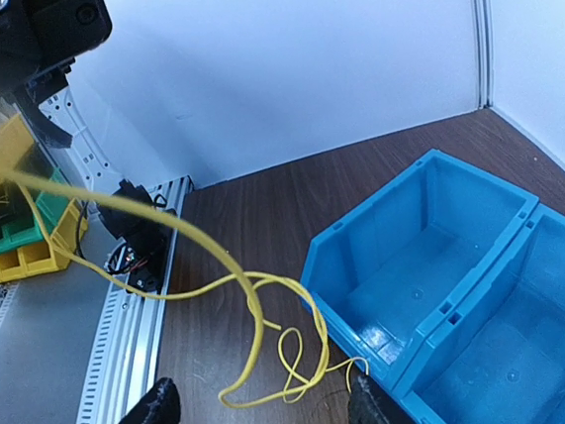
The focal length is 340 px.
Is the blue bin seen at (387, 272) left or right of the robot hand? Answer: right
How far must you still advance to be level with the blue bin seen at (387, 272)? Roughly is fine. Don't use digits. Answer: twenty-seven centimetres
